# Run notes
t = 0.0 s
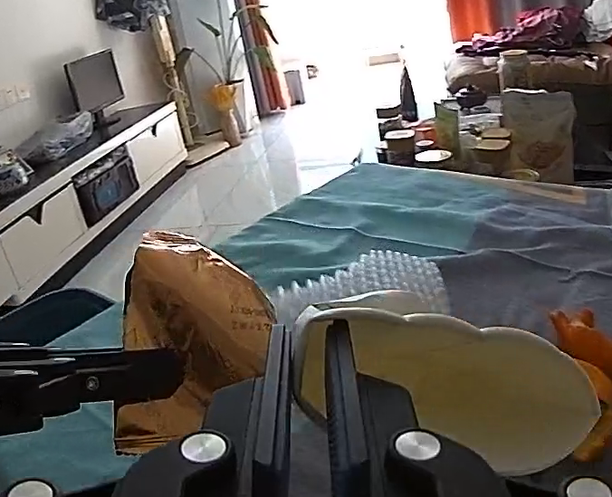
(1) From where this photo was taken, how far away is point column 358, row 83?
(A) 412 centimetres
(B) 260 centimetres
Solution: (A) 412 centimetres
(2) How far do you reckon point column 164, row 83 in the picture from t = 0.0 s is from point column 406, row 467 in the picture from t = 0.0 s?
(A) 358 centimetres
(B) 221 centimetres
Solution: (A) 358 centimetres
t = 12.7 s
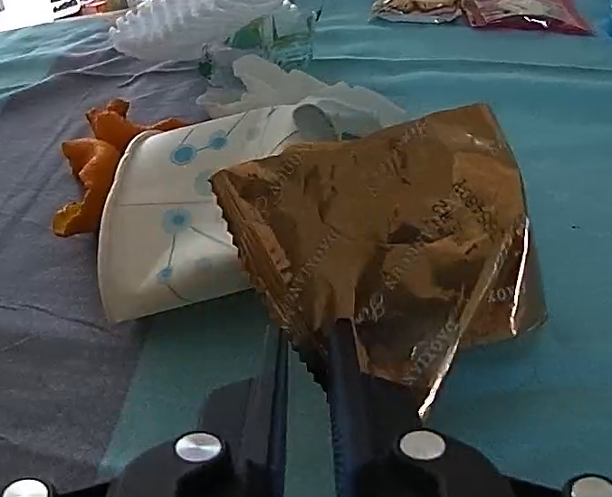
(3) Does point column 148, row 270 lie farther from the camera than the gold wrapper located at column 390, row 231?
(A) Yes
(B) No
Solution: (A) Yes
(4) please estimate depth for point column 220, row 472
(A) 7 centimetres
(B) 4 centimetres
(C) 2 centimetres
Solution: (A) 7 centimetres
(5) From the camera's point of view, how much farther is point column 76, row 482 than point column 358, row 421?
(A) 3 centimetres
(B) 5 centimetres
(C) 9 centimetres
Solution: (B) 5 centimetres
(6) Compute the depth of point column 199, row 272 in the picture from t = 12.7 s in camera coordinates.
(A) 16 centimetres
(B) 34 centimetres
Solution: (A) 16 centimetres
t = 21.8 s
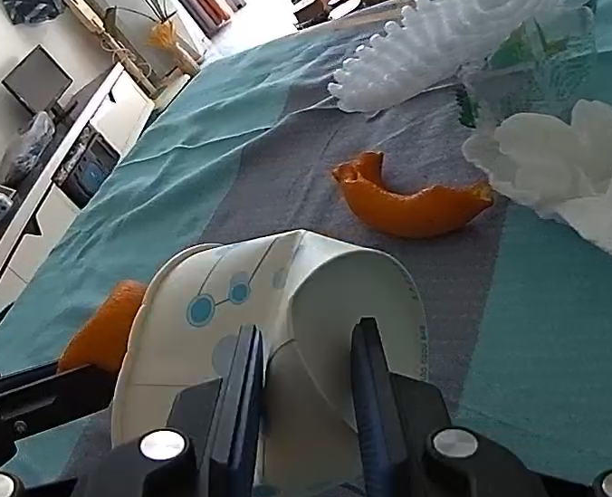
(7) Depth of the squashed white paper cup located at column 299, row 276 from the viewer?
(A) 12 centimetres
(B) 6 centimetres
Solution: (A) 12 centimetres
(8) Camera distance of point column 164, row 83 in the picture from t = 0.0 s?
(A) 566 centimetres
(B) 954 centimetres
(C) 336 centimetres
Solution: (C) 336 centimetres
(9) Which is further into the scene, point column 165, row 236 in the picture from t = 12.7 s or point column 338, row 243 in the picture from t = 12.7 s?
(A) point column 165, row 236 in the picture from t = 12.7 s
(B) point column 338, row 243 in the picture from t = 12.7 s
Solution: (A) point column 165, row 236 in the picture from t = 12.7 s
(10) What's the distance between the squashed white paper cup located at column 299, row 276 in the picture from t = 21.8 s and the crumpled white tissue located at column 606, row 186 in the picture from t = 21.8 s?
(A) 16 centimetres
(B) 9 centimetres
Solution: (B) 9 centimetres
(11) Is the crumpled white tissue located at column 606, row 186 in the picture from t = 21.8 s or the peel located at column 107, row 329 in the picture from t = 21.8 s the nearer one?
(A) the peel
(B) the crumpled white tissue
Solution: (B) the crumpled white tissue
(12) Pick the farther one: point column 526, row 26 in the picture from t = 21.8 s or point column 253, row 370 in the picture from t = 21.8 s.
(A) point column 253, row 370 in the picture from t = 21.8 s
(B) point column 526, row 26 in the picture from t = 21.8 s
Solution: (B) point column 526, row 26 in the picture from t = 21.8 s
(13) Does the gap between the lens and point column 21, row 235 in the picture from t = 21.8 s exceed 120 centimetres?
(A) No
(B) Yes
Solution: (B) Yes
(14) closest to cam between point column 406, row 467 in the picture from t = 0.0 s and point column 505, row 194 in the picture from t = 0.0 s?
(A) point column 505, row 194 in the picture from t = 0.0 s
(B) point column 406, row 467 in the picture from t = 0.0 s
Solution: (B) point column 406, row 467 in the picture from t = 0.0 s
